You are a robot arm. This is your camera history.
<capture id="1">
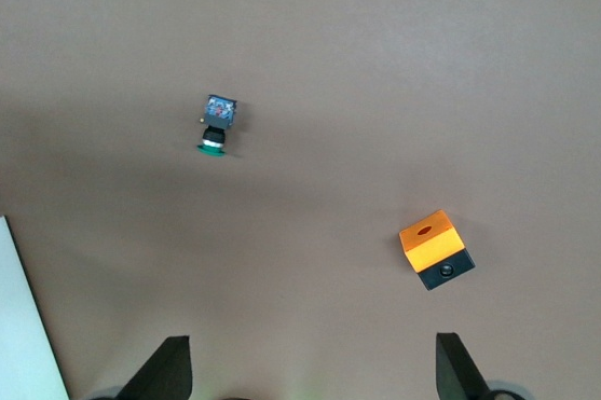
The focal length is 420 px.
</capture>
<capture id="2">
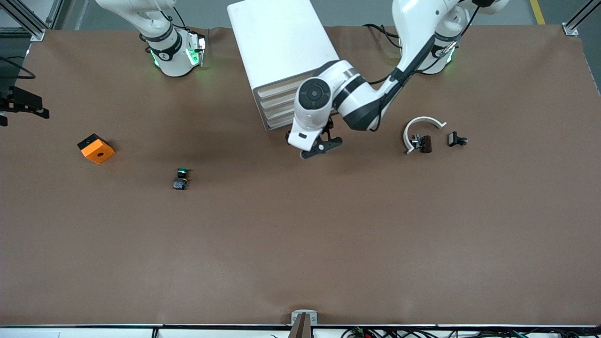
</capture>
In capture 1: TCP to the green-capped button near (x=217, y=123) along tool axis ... 0.401 meters
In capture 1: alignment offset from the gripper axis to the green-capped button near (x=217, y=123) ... left by 0.148 meters; up by 0.101 meters
